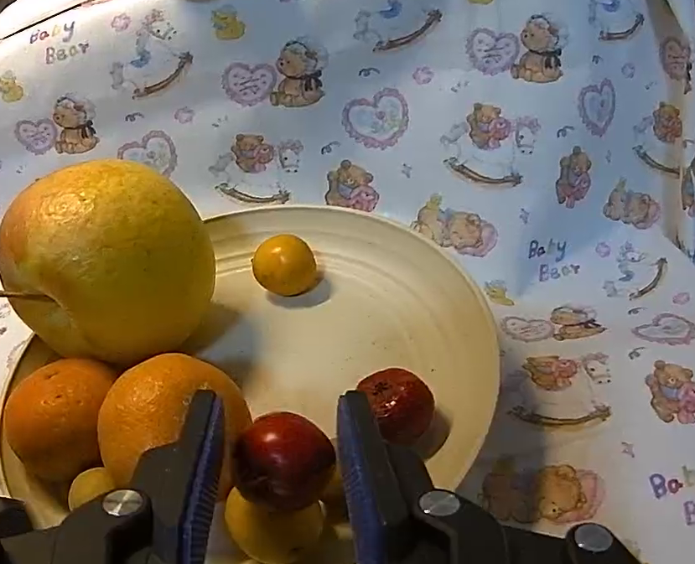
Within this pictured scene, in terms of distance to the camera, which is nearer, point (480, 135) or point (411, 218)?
point (480, 135)

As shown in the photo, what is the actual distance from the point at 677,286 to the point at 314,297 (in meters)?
0.20

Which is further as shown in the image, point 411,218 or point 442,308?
point 411,218

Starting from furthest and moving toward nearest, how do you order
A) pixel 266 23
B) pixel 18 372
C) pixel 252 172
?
pixel 252 172 → pixel 266 23 → pixel 18 372

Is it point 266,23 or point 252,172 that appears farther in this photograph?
point 252,172

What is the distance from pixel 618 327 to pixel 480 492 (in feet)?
0.40

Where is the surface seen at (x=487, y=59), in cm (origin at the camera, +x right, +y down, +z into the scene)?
(7.7, -11.6, 24.9)

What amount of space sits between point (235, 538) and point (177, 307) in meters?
0.09

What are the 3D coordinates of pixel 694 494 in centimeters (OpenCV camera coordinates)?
(13.1, 7.7, 14.7)

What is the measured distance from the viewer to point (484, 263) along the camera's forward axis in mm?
277

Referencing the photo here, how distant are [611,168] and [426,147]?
0.383 feet

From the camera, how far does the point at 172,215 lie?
17.7 centimetres

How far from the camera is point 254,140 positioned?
10.80 inches

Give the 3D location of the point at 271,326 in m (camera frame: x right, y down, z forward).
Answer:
(-0.033, 0.019, 0.220)

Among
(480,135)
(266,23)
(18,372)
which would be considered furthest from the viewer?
(480,135)

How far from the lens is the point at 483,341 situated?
178mm

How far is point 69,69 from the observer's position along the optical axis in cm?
23.3

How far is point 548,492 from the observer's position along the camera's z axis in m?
0.16

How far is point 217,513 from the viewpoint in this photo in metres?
0.15

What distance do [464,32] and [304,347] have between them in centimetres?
18.0

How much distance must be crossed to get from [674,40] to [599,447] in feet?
0.73

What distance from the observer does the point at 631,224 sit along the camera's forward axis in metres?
0.29

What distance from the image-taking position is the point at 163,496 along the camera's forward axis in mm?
80
